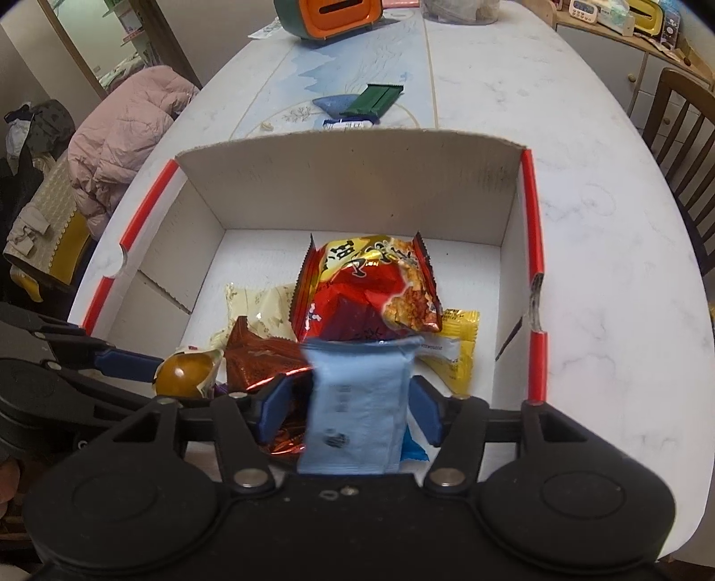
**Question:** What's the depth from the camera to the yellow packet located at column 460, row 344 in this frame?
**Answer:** 19.4 cm

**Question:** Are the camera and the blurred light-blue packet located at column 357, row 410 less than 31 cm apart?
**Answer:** Yes

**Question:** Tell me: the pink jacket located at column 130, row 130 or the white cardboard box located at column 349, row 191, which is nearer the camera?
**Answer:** The white cardboard box

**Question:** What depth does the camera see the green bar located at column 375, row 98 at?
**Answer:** 37.7 cm

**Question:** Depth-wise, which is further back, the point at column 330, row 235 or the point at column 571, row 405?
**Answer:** The point at column 330, row 235

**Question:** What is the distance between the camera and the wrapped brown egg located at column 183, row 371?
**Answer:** 18.0 cm

